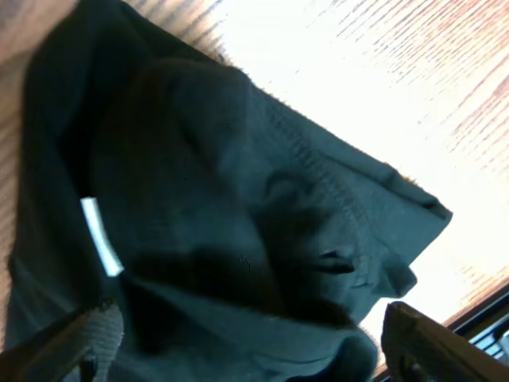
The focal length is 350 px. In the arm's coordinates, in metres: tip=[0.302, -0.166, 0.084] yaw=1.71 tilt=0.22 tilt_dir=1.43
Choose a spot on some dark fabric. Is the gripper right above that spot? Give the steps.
Dark fabric: pixel (270, 229)
Going straight down, the gripper lands at: (237, 267)
Offset right in the picture ≈ 0.022 m
Offset up in the picture ≈ -0.017 m (as if seen from straight overhead; perspective puts the point's pixel above the landing spot)
Picture right, in the arm's axes = (cos(yaw), sin(yaw)) = (cos(1.71), sin(1.71)) = (-0.139, 0.990)
Picture up, in the arm's axes = (-sin(yaw), cos(yaw)) = (-0.990, -0.139)
Move = offset right × picture right + offset up × picture up = 0.022 × (-0.139, 0.990) + (-0.017) × (-0.990, -0.139) = (0.014, 0.024) m
Target = tip + move = (0.302, -0.166) + (0.014, 0.024) = (0.316, -0.142) m
Length of the move = √(0.014² + 0.024²) = 0.028 m
Lined up (within 0.02 m)? 0.028 ≥ 0.02, so no
